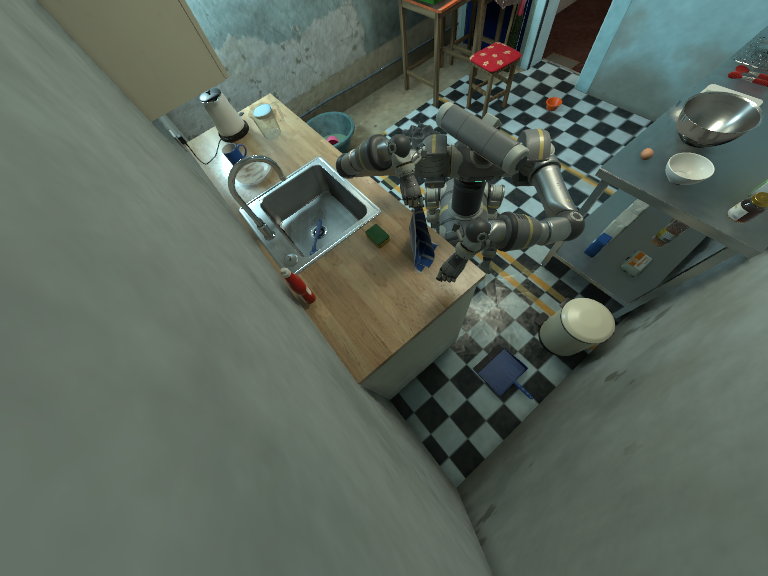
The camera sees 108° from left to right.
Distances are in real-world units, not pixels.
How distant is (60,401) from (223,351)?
15.7 cm

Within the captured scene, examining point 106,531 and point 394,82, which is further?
point 394,82

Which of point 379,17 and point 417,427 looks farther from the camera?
point 379,17

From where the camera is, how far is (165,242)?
33.4 centimetres

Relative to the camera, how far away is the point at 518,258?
2.057 metres

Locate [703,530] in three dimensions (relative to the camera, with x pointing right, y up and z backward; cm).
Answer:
(45.5, -34.5, -39.8)

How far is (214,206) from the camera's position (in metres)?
0.932

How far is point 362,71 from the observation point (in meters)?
2.923

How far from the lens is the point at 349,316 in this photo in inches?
41.96

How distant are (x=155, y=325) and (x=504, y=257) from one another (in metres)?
2.167

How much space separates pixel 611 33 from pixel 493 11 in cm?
120.3

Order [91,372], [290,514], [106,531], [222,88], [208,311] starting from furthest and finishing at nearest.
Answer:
1. [222,88]
2. [208,311]
3. [290,514]
4. [91,372]
5. [106,531]

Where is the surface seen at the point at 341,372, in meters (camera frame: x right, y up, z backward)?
(-0.125, -0.249, -0.824)

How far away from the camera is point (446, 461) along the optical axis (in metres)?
1.591

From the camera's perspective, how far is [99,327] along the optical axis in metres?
0.159

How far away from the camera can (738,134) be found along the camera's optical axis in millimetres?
1095

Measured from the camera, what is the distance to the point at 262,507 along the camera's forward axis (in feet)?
0.562

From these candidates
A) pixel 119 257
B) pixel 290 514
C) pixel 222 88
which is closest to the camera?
pixel 290 514

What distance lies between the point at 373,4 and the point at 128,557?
143.99 inches

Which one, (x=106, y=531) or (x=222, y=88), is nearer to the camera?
(x=106, y=531)

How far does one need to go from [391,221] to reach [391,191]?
1.400 meters

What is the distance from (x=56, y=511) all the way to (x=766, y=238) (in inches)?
70.16

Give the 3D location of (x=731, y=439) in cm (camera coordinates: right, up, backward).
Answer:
(60.1, -26.2, -48.3)
